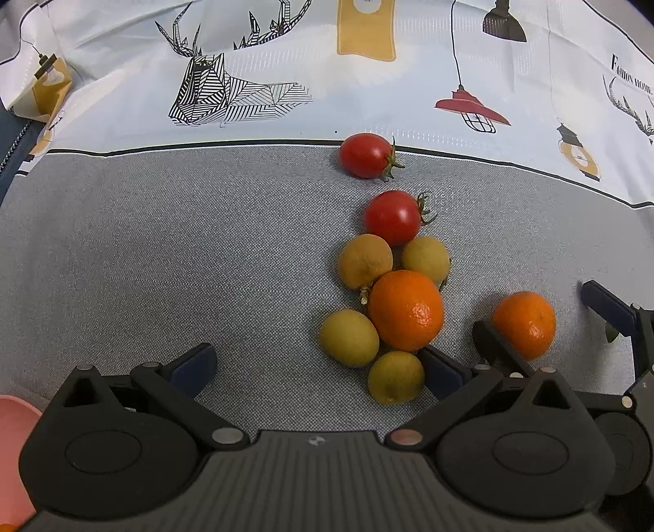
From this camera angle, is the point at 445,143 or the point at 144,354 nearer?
the point at 144,354

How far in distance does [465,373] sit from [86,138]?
0.340 m

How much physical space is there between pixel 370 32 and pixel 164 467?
1.175ft

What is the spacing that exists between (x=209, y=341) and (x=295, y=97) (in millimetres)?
201

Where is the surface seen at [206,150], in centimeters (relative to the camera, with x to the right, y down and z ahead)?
(-8.4, -9.1, 20.2)

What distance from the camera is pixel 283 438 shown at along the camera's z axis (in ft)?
0.195

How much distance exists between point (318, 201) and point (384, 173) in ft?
0.152

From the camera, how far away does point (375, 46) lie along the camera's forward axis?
0.799 feet

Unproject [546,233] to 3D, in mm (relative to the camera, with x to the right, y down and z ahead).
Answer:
(170, -30, 180)

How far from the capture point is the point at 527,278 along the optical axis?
0.543 feet

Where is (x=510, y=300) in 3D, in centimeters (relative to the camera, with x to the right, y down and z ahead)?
(10.2, 1.4, 13.9)

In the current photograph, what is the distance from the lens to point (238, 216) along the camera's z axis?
0.591 feet

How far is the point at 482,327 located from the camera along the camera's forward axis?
0.456 feet

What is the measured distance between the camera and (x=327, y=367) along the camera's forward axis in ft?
0.484

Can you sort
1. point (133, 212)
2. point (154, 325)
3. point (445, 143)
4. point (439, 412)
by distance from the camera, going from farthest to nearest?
point (445, 143)
point (133, 212)
point (154, 325)
point (439, 412)

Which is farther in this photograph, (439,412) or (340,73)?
(340,73)

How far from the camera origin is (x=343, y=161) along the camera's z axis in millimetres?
186

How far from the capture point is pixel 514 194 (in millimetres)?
192

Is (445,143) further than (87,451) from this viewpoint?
Yes

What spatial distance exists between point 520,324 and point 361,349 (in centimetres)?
8.4

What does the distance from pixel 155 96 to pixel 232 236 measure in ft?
0.615

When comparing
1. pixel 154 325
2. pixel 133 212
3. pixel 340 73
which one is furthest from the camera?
pixel 340 73

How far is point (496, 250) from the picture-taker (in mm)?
173
